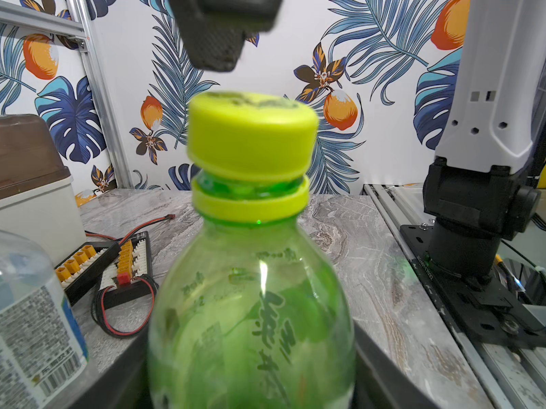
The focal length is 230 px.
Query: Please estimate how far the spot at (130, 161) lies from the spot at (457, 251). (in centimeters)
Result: about 80.8 cm
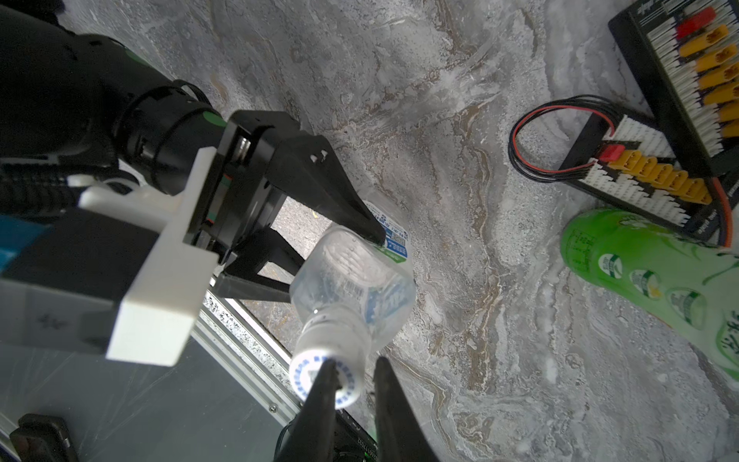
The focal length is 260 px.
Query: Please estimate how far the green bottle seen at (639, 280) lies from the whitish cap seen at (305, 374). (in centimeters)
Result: about 23.5 cm
